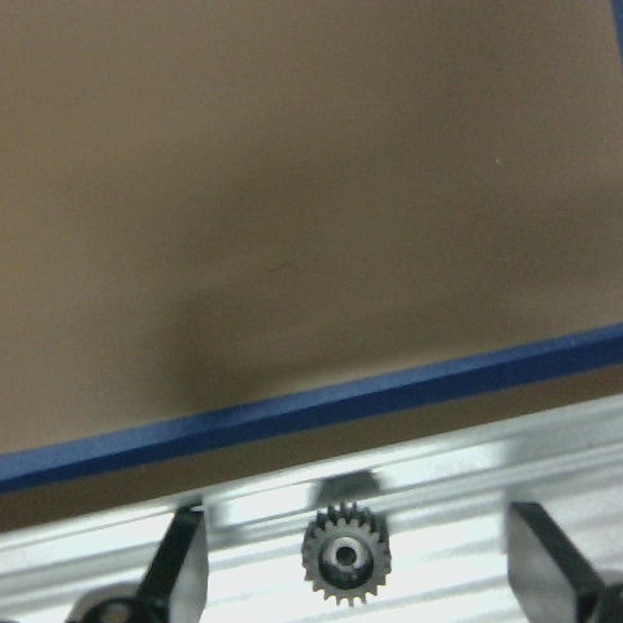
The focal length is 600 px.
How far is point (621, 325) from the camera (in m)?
0.149
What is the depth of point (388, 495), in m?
0.153
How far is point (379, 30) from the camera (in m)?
0.145
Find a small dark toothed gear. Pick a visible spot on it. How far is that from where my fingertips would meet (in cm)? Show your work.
Where the fingertips would meet: at (355, 528), depth ≈ 16.0 cm
Small dark toothed gear: at (348, 539), depth ≈ 14.5 cm
Ahead = object depth − fingertip depth = 14.5 − 16.0 = -1.5 cm
Right of the fingertips ≈ -0.3 cm
Down from the fingertips ≈ -0.3 cm
Distance = √(ahead² + right² + down²) = √((-1.5)² + (-0.3)² + (-0.3)²) = 1.6 cm
